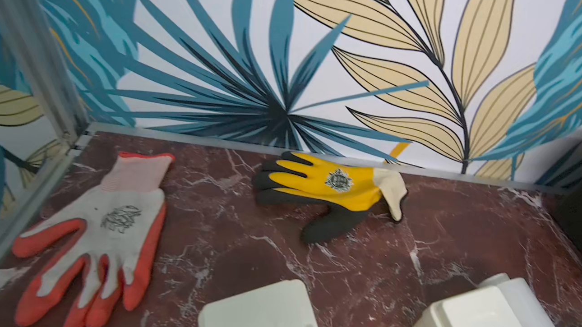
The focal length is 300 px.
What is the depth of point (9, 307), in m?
0.29
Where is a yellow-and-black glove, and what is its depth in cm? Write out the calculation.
Location: (300, 178)
Endpoints: (255, 188), (402, 216)
Size in pixels = sqrt((402 - 255)**2 + (216 - 188)**2) = 150 px
Physical size ~ 21.6 cm
Distance = focal length * physical size / size in pixels = 300 * 21.6 / 150 = 43.2 cm
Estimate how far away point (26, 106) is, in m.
0.40
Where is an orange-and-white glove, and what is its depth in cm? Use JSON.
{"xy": [117, 215], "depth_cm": 35.1}
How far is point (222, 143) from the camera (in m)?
0.49
